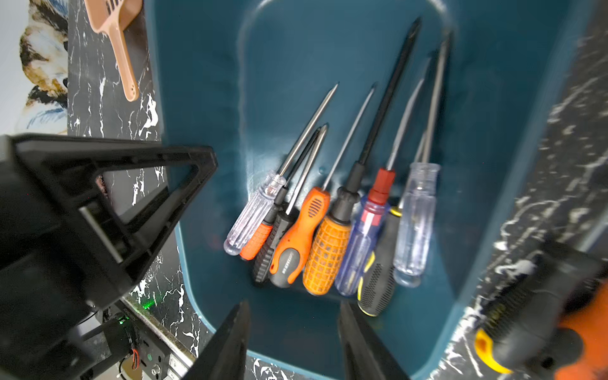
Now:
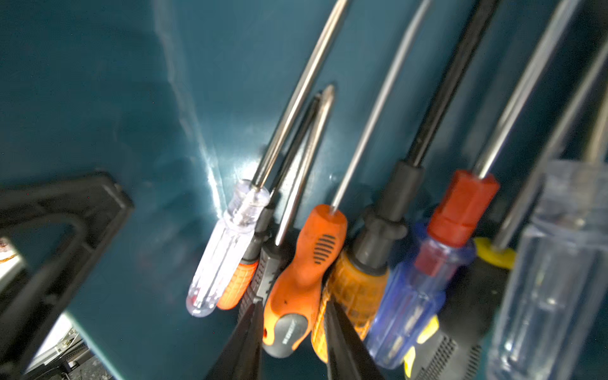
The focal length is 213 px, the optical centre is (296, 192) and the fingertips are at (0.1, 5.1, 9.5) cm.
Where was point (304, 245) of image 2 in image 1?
[303, 209]
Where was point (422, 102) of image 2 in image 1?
[366, 136]
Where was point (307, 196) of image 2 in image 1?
[307, 186]
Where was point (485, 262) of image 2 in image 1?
[392, 214]
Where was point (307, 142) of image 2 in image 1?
[310, 154]
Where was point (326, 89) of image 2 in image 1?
[323, 126]
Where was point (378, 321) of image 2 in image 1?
[343, 258]
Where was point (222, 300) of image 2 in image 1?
[246, 249]
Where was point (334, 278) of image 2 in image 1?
[320, 232]
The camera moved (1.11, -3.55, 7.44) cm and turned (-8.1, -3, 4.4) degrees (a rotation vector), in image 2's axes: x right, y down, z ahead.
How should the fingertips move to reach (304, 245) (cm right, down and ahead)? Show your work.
In image 1: (303, 209)
Lens distortion: small
Corrected for the turn = (303, 209) rotated by (8.1, 3, -4.4) degrees = (314, 178)
Shift in y = 178 − 245 = -67 px
Pixels from centre = 178 − 192 = -14 px
Depth = (focal length × move down − pixels from centre × move ahead) / shift = (213 × (-3.55) − (-14) × 7.44) / (-67) = (-756.15 − (-104.16)) / (-67) = -651.99 / (-67) = 9.7 cm
Right of the camera ≈ 0.4 cm
Down from the camera ≈ 2.2 cm
From the fingertips = (right, down, depth) − fingertips = (0.4, 2.2, 9.7) − (0.1, 5.1, 9.5) = (0.3, -2.9, 0.2) cm
Between the fingers? no
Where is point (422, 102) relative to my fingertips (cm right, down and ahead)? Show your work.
In image 1: (366, 136)
Lens distortion: small
Corrected for the turn = (366, 136) rotated by (8.1, 3, -4.4) degrees = (377, 95)
Shift in x = 377 − 422 = -45 px
Pixels from centre = 377 − 296 = 81 px
Depth = (focal length × move right − pixels from centre × move ahead) / shift = (213 × 1.11 − 81 × 7.44) / (-45) = (236.43 − 602.64) / (-45) = -366.21 / (-45) = 8.1 cm
Right of the camera ≈ 4.8 cm
Down from the camera ≈ -3.2 cm
From the fingertips = (right, down, depth) − fingertips = (4.8, -3.2, 8.1) − (0.1, 5.1, 9.5) = (4.7, -8.3, -1.4) cm
Between the fingers? no
